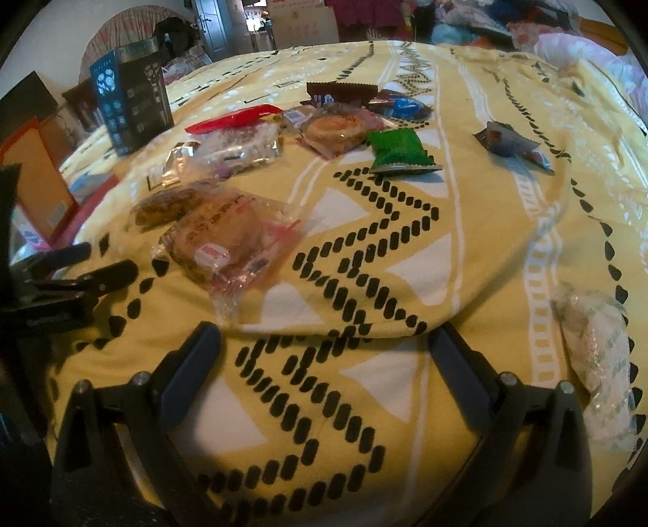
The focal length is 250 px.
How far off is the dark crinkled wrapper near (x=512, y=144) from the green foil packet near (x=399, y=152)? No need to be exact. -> 4 in
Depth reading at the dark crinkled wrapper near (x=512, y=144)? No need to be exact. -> 6 in
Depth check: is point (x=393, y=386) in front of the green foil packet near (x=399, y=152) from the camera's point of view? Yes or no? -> Yes
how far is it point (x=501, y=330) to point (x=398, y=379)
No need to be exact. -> 2 in
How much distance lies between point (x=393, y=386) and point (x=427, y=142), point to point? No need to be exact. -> 8 in
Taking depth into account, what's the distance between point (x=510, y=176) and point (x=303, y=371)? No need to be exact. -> 8 in
